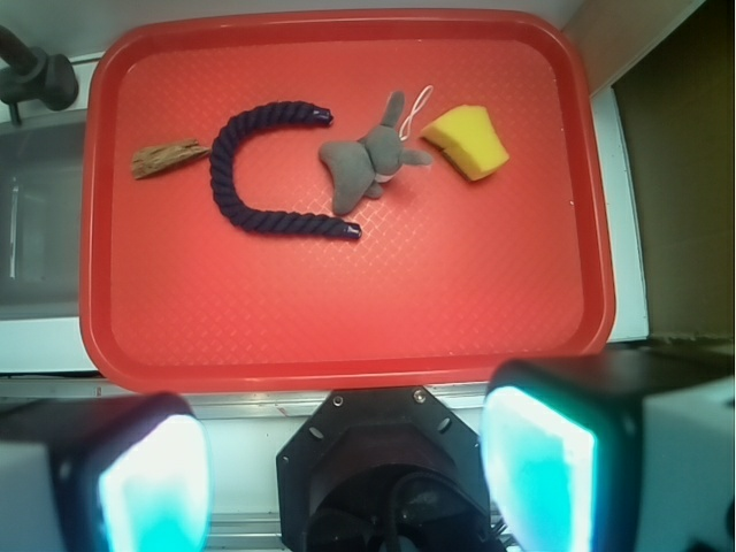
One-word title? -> Objects
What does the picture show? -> A gripper's view of a piece of wood, a dark twisted rope, a grey plush toy and a yellow sponge-like piece on a red tray.
What's the z-distance of the wood chip seen at (x=168, y=159) from the camera, in m? Leave out the unit. -> 0.286
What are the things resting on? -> They are resting on a red tray with a raised rim.
